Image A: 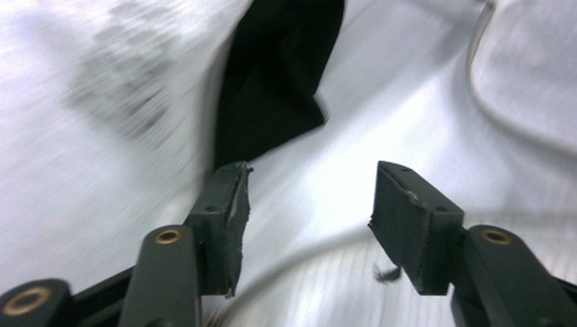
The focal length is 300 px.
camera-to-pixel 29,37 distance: 0.17 m
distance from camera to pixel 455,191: 0.16 m
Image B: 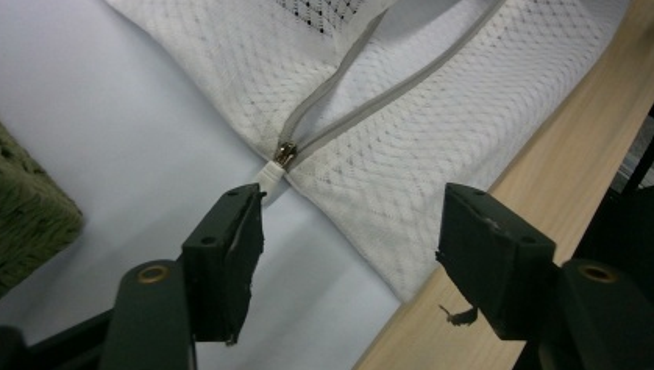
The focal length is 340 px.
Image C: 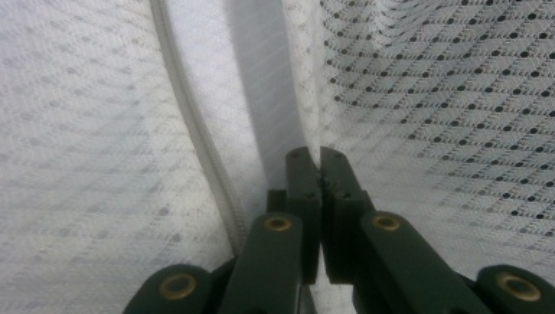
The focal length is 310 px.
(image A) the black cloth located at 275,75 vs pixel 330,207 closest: pixel 330,207
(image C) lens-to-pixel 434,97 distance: 0.12 m
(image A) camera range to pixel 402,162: 0.16 m
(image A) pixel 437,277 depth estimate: 0.07 m
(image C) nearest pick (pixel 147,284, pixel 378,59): pixel 147,284
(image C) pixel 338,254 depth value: 0.08 m
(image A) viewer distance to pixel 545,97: 0.20 m
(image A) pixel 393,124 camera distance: 0.17 m
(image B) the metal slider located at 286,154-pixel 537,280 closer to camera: pixel 537,280
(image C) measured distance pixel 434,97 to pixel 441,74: 0.01 m
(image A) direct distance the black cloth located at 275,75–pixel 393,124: 0.08 m
